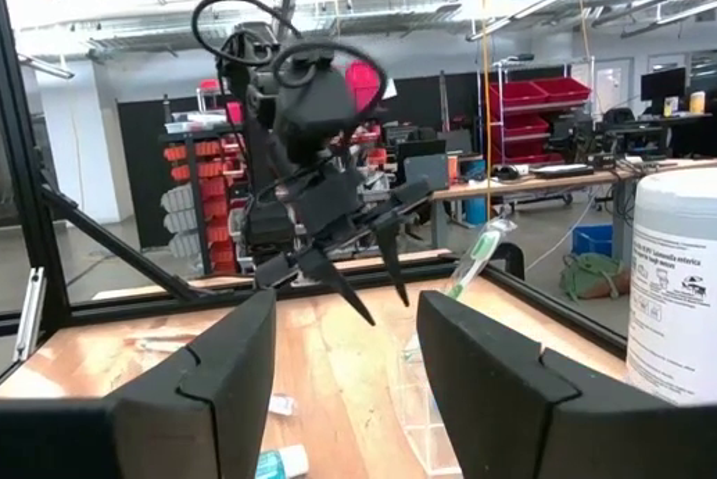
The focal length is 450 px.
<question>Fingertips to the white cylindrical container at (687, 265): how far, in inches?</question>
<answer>10.6</answer>
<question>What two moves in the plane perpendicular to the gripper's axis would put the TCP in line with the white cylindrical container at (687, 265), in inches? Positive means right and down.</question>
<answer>(8.7, 2.2)</answer>
